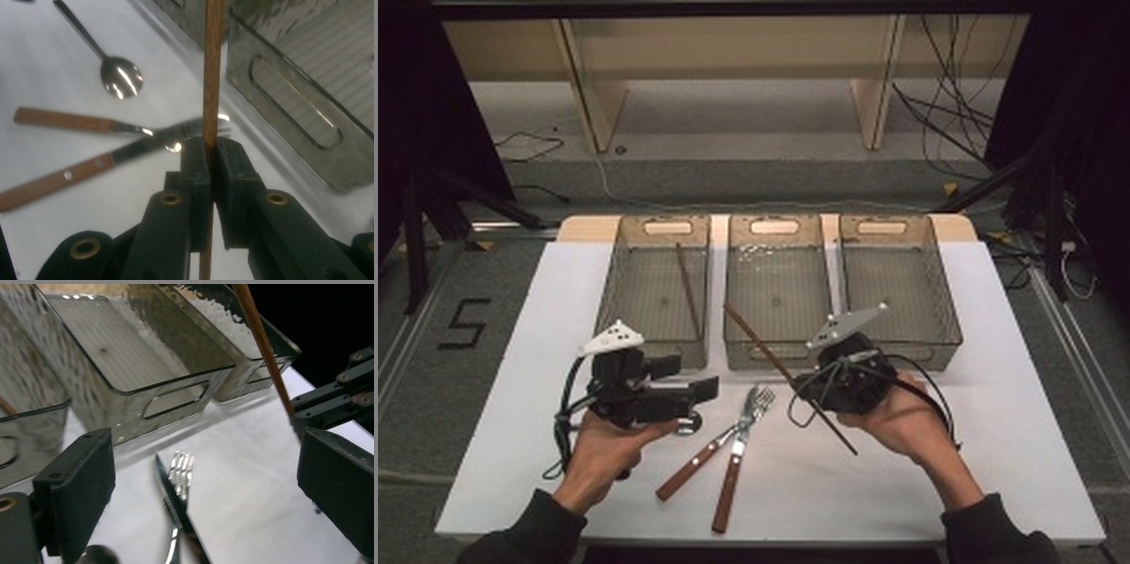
Q1. What's the distance to the fork at x=180, y=471 from the camera position?
A1. About 0.253 m

Q2. Find the real distance, not the image one, between the fork at x=180, y=471 and the point at x=79, y=544.
A2. About 0.182 m

Q3. Estimate the camera's range to the point at x=145, y=331.
A3. About 0.371 m

Q4. farther from camera: the point at x=102, y=382 than the point at x=213, y=379? Answer yes or no.
A4. No

Q5. What's the distance to the point at x=22, y=369 from the camera position?
A5. About 0.203 m

